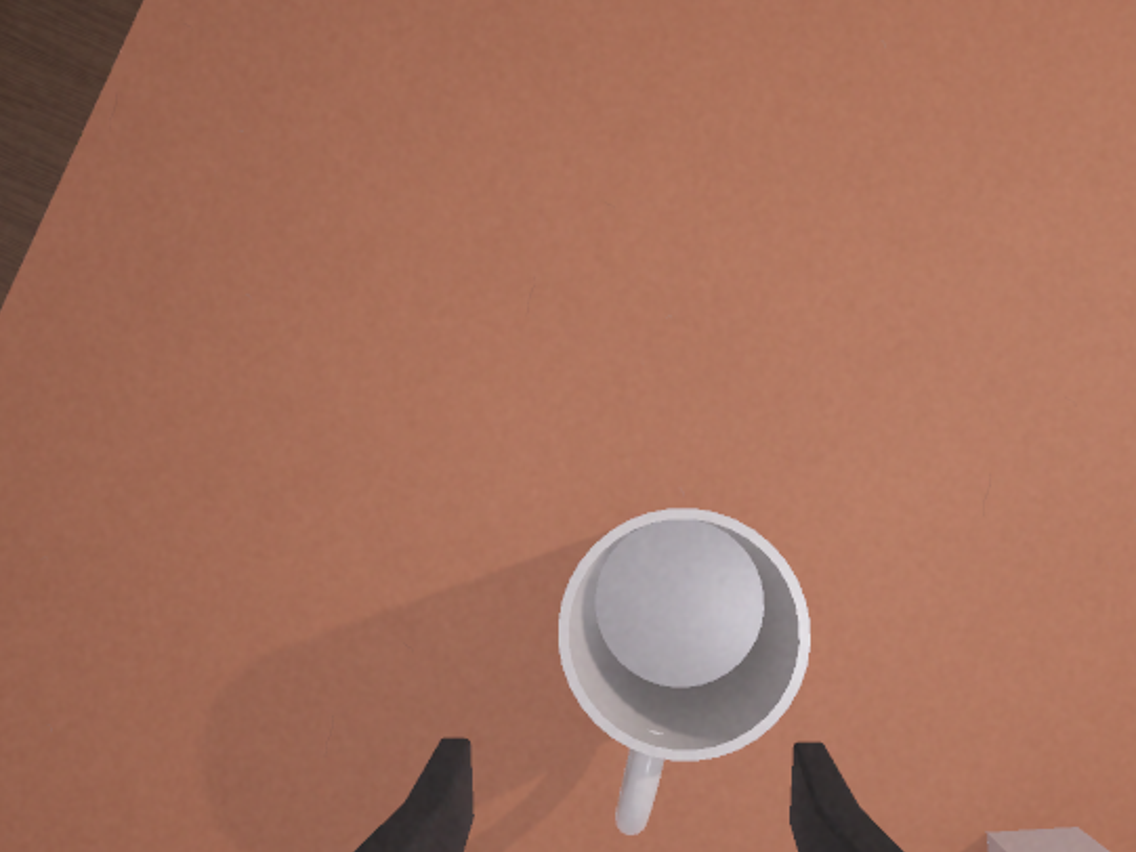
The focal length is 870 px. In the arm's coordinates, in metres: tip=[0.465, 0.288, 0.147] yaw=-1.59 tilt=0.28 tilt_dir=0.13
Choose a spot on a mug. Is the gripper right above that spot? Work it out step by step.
Mug: pixel (681, 643)
Where the gripper would land: (649, 653)
Gap right in the picture: about 0.012 m
Gap up in the picture: about 0.004 m
Picture right, in the arm's axes = (cos(yaw), sin(yaw)) = (cos(-1.59), sin(-1.59)) = (-0.019, -1.000)
Picture up, in the arm's axes = (-sin(yaw), cos(yaw)) = (1.000, -0.019)
Move = gap right * picture right + gap up * picture up = 0.012 * (-0.019, -1.000) + 0.004 * (1.000, -0.019) = (0.004, -0.012) m
Goal = tip + move = (0.465, 0.288) + (0.004, -0.012) = (0.469, 0.276) m
Distance to move = sqrt(0.004^2 + (-0.012)^2) = 0.013 m
Lined up (within 0.02 m)? 0.013 < 0.02, so yes
